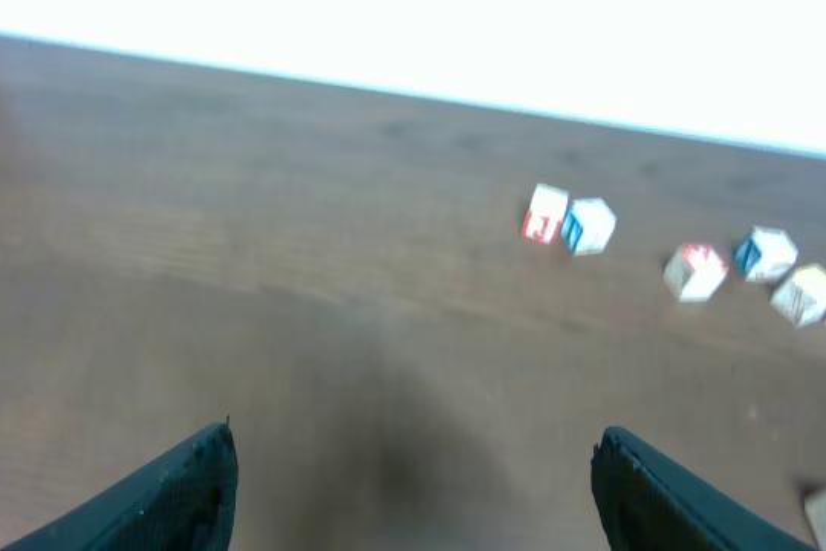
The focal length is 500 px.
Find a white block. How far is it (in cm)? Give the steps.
Position in the image: (808, 293)
Edge pixels: (790, 277), (825, 312)
Size in pixels = √((825 - 790)² + (312 - 277)²) = 49 px
Physical size ≈ 3.9 cm
Distance = focal length · physical size / size in pixels = 500 · 3.9 / 49 = 39.8 cm
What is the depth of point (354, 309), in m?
0.36
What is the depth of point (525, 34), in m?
0.54
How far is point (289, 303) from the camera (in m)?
0.36
